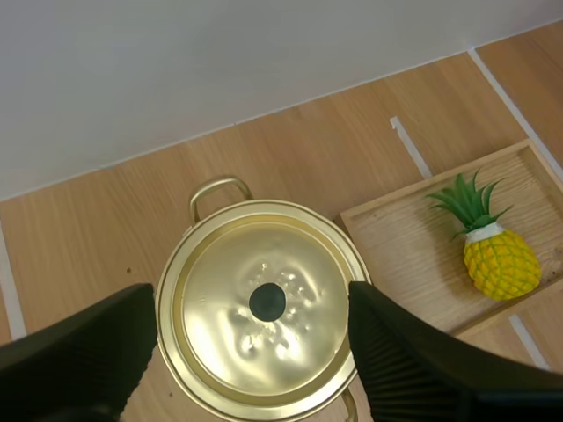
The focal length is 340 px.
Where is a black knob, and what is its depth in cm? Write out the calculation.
Location: (268, 301)
Edge pixels: (267, 283), (267, 321)
Size in pixels = 321 − 283 = 38 px
True size ≈ 3.0 cm
Distance from the camera = focal length × true size ÷ size in pixels = 340 × 3.0 ÷ 38 = 26.8 cm
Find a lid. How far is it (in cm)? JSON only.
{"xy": [221, 324], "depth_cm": 26.2}
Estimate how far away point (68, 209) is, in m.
0.35
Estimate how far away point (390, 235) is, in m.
0.37
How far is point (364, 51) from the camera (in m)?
0.37
